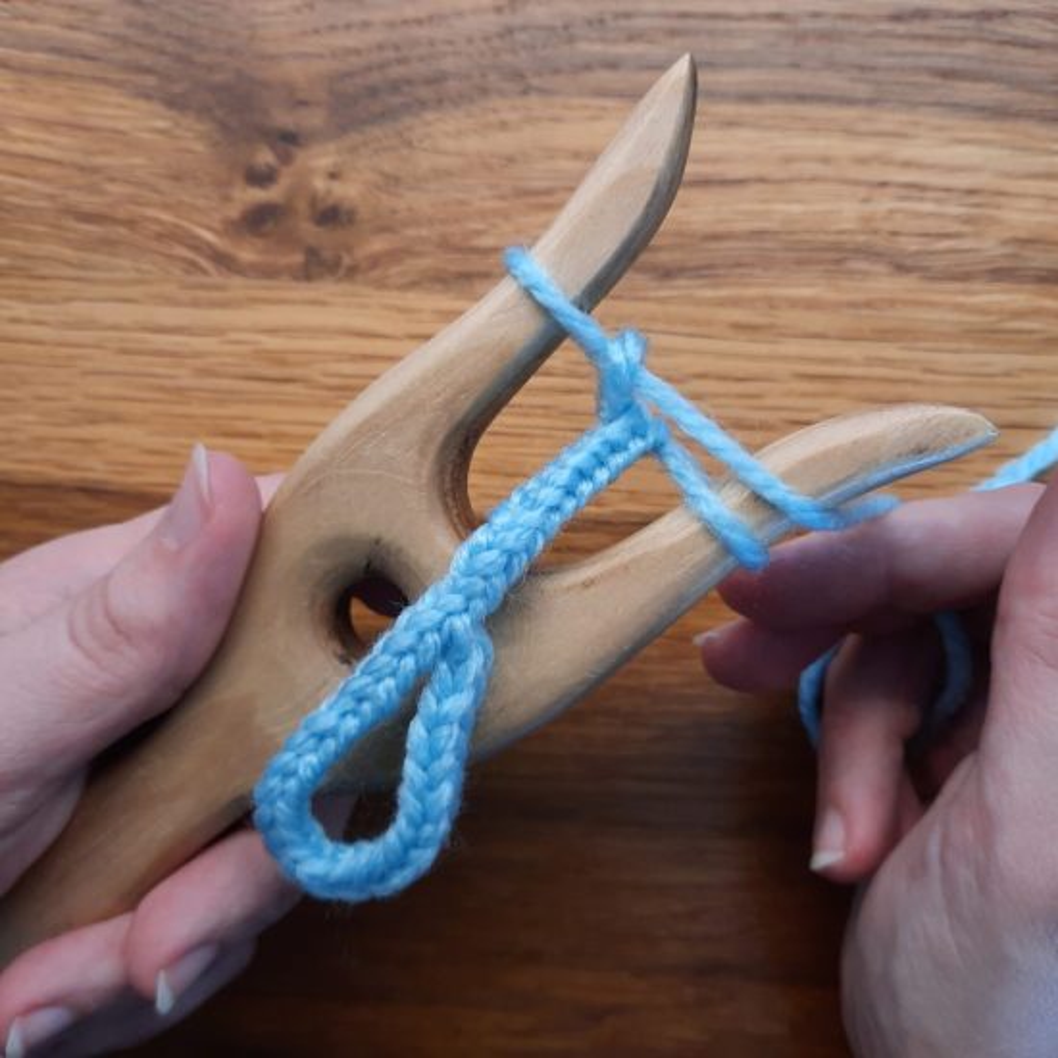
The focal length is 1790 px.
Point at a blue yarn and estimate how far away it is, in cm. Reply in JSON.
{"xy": [474, 595], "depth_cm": 25.8}
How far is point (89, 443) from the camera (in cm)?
34.4
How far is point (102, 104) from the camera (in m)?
0.350
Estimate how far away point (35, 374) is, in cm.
34.5
